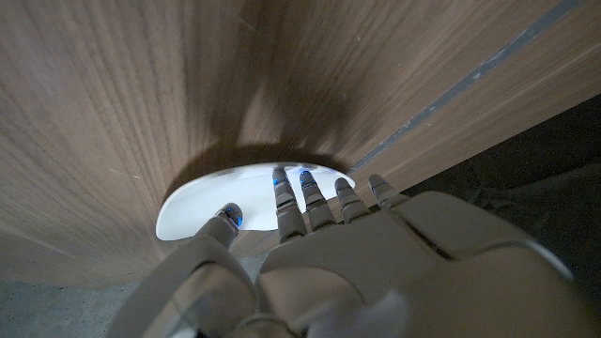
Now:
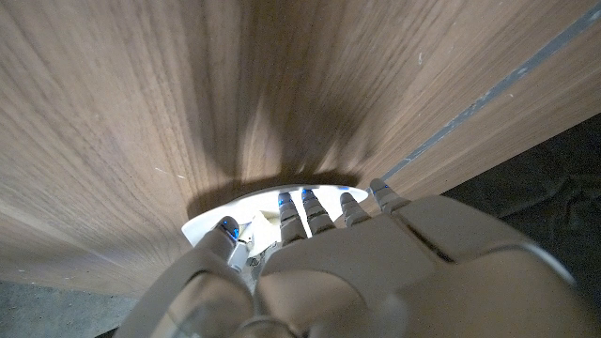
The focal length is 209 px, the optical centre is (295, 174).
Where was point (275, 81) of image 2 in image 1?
[221, 106]
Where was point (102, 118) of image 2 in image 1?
[56, 128]
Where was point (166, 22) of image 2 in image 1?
[119, 61]
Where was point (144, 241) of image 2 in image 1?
[98, 233]
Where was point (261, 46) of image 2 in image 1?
[206, 82]
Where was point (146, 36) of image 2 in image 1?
[100, 70]
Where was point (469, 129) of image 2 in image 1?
[400, 146]
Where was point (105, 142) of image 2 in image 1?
[58, 146]
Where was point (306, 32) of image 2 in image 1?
[244, 74]
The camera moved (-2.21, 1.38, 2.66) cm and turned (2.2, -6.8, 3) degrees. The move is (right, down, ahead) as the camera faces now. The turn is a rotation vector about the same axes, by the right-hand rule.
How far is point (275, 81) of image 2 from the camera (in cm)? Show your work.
Match in image 1: (221, 106)
Lens distortion: small, but non-square pixels can throw off triangulation
Depth by eye ≈ 11.3 cm
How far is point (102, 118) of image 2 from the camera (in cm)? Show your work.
Match in image 1: (56, 128)
Lens distortion: small
With the camera's turn undone = (56, 128) rotated by (-2.2, 6.8, -3) degrees = (106, 152)
Parallax in y = 152 − 118 = 34 px
Pixels from centre = 152 − 174 = -22 px
Depth = (focal length × move down − pixels from centre × move ahead) / parallax = (209 × 1.38 − (-22) × 2.66) / 34 = (288.42 − (-58.52)) / 34 = 346.94 / 34 = 10.2 cm
